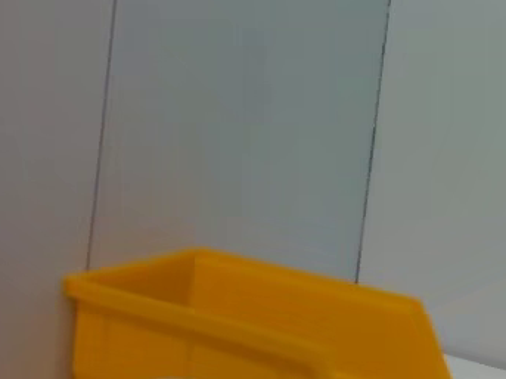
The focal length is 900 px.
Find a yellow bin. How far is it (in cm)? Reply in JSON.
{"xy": [329, 363], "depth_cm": 47.3}
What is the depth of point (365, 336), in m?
0.598
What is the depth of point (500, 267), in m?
0.864
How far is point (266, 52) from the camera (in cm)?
72.1
